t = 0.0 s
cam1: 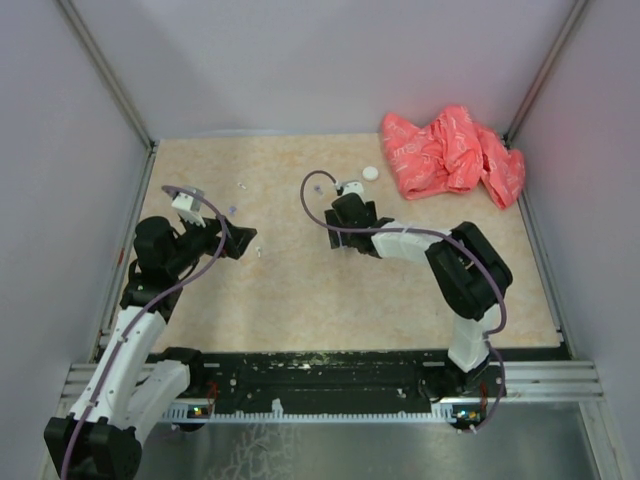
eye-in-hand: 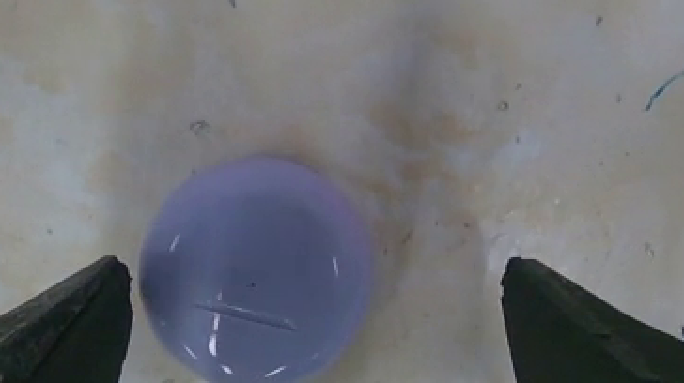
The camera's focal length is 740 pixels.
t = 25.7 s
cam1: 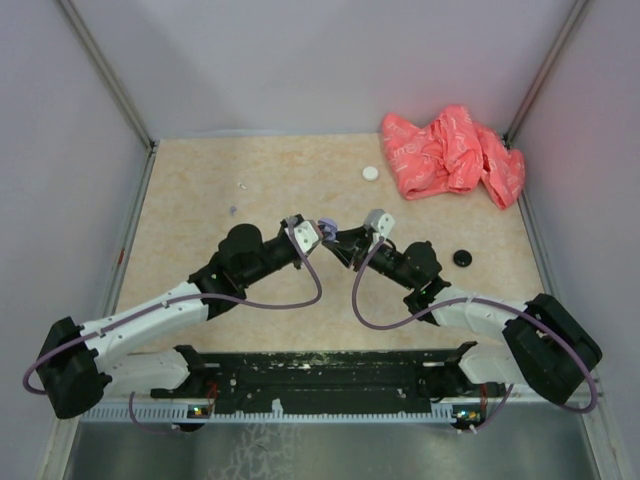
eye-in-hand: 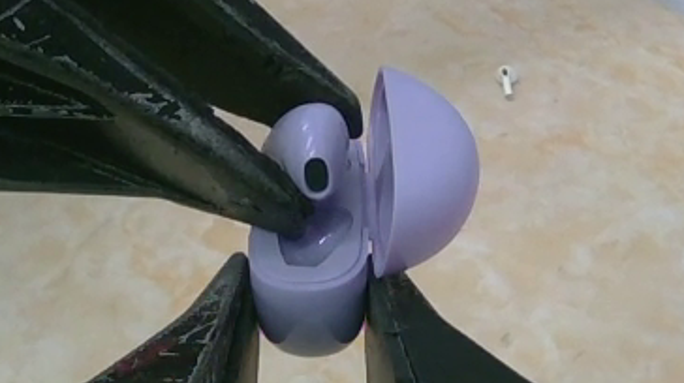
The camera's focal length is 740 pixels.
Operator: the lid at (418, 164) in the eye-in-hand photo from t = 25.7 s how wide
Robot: 19 mm
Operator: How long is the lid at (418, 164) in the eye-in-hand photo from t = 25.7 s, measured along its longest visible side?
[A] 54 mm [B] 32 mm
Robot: B
